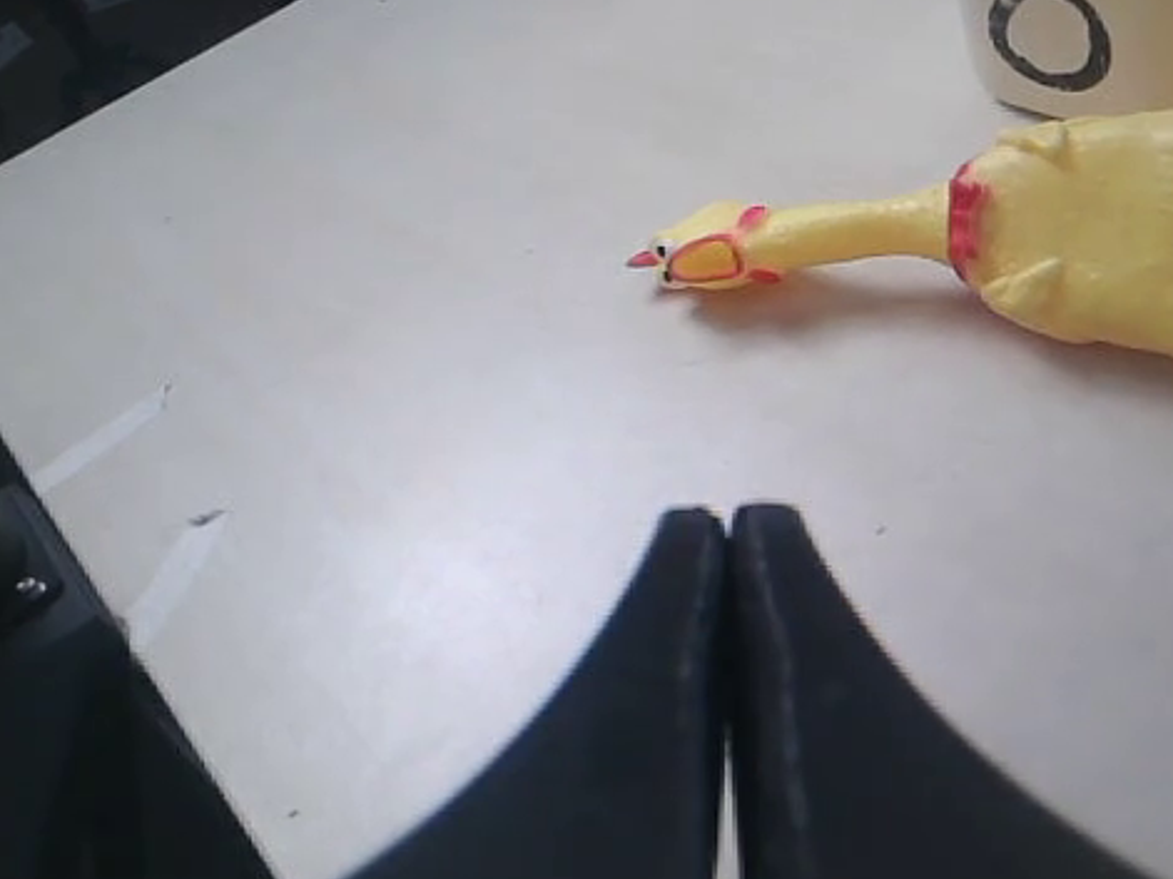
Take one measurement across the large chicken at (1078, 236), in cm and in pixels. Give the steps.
Actual span ≈ 8.2 cm
Edge pixels: (1078, 120), (1078, 342)
Apparent span = 342 − 120 = 222 px
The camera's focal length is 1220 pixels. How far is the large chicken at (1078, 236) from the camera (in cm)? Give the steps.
Distance = focal length × actual span ÷ apparent span = 1220 × 8.2 ÷ 222 = 45.1 cm
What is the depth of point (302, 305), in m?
0.636
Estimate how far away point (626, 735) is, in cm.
7.7
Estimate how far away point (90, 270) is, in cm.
72.7
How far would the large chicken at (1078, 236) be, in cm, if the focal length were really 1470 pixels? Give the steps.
Distance = focal length × actual span ÷ apparent span = 1470 × 8.2 ÷ 222 = 54.3 cm
